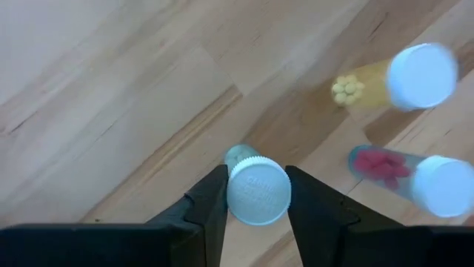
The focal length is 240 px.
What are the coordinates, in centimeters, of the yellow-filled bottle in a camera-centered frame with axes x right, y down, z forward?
(7.1, -2.5, 9.5)
